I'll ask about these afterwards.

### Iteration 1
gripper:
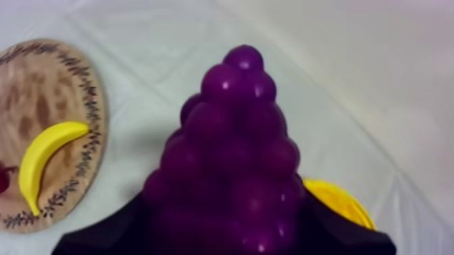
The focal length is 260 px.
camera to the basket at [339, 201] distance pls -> about 30 cm
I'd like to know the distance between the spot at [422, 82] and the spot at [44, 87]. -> about 58 cm

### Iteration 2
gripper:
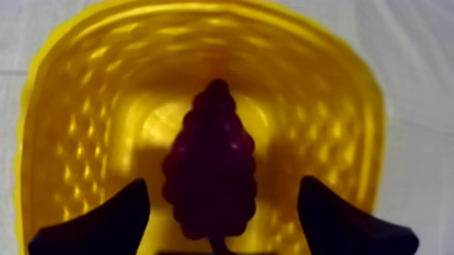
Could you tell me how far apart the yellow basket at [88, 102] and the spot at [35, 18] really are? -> about 14 cm
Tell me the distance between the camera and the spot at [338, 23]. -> about 23 cm

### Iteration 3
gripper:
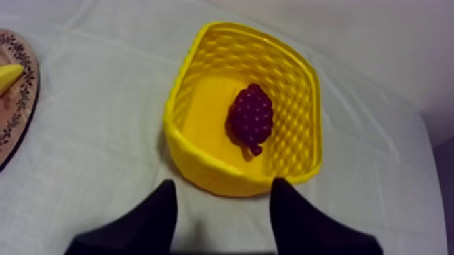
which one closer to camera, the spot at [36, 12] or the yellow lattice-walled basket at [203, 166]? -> the yellow lattice-walled basket at [203, 166]
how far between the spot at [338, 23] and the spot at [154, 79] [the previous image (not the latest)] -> about 18 cm
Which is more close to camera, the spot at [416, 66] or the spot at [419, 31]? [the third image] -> the spot at [419, 31]
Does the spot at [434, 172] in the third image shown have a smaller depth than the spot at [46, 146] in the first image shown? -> no
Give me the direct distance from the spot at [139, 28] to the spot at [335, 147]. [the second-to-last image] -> about 13 cm
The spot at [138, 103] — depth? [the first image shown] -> about 36 cm
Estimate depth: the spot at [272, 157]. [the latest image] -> about 37 cm
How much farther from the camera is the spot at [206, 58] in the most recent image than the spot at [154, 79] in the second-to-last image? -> 19 cm
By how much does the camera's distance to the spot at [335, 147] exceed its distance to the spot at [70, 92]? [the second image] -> about 3 cm
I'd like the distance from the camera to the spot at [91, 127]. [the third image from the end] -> about 32 cm
